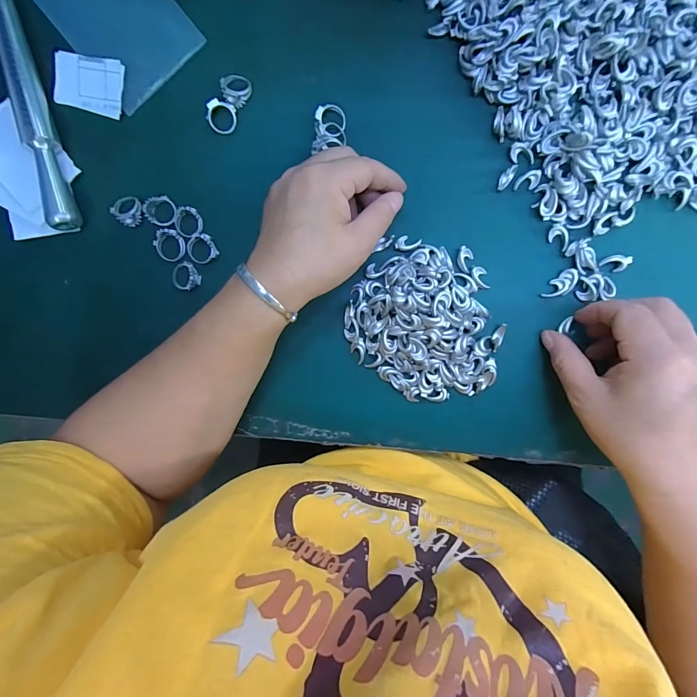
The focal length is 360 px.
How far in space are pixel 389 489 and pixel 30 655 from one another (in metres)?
0.165

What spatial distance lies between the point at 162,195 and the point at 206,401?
0.167 m

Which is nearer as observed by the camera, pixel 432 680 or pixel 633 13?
pixel 432 680

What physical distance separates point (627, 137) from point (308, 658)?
0.355 metres

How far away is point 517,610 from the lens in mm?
168

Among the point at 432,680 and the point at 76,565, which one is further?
the point at 76,565

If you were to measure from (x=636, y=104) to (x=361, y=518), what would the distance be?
32.4 cm

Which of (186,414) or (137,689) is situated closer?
(137,689)

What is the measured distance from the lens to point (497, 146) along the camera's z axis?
0.267m

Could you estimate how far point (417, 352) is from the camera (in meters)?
0.268

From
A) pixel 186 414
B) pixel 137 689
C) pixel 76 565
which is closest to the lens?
pixel 137 689

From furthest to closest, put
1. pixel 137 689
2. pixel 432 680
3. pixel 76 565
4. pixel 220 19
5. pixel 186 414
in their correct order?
pixel 220 19 → pixel 186 414 → pixel 76 565 → pixel 432 680 → pixel 137 689

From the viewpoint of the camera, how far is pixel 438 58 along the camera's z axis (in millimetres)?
264

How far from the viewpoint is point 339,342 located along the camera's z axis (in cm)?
28.4

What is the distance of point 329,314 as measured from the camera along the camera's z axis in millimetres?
280

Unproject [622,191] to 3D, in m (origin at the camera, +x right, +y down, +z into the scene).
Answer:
(0.193, -0.111, 0.257)

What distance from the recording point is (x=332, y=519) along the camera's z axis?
190 mm

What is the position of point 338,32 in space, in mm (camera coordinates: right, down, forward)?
(-7, -229, 264)

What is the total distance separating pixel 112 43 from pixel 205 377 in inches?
10.16

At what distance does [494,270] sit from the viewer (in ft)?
0.899

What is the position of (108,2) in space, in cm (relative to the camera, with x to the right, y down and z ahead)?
(-17.5, -25.2, 26.6)

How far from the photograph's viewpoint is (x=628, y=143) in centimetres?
25.5

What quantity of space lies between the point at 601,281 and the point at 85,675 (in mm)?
339
